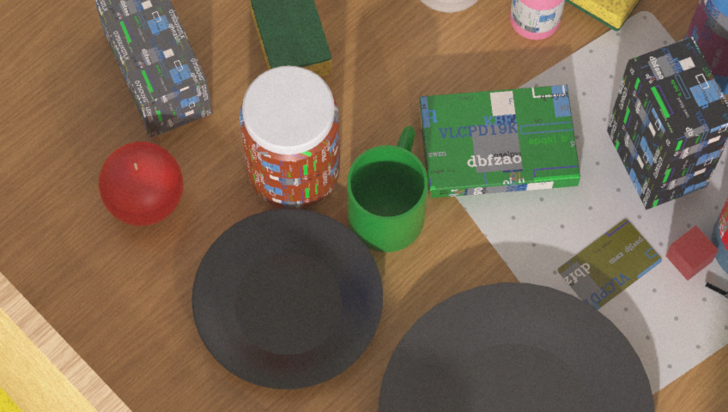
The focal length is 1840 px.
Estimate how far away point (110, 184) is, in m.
1.69
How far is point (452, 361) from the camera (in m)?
1.69
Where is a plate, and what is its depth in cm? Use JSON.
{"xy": [287, 299], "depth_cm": 171.4}
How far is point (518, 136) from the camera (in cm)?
175.4
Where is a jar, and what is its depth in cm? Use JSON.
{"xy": [290, 137], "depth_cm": 162.3}
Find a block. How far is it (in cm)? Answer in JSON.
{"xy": [691, 252], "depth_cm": 170.1}
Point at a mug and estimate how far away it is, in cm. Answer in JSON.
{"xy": [387, 195], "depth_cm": 175.3}
